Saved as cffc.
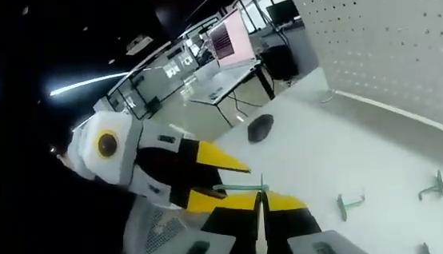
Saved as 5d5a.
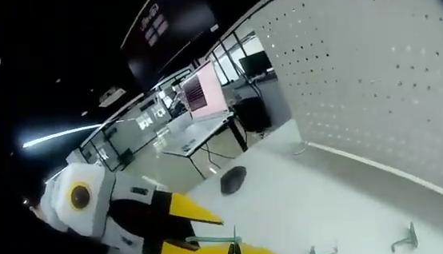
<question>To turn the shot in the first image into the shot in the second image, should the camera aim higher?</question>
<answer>Yes</answer>
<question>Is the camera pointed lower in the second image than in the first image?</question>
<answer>No</answer>
